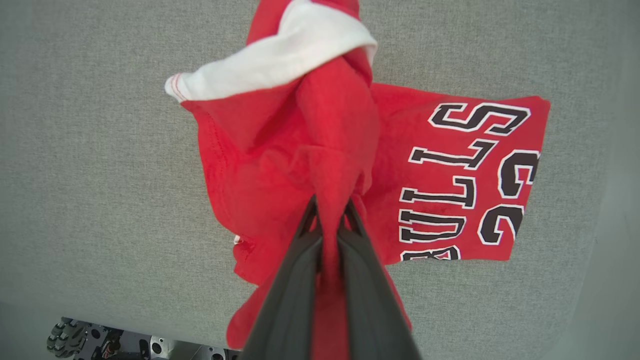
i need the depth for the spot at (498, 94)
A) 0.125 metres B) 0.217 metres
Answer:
B
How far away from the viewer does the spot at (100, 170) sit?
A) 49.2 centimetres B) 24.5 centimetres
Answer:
B
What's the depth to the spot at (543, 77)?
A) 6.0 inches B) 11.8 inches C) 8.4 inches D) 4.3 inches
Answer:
C
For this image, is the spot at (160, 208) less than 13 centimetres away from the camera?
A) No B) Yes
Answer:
A
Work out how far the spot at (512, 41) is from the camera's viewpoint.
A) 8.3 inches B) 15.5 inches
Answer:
A
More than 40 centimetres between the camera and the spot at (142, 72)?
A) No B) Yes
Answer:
A
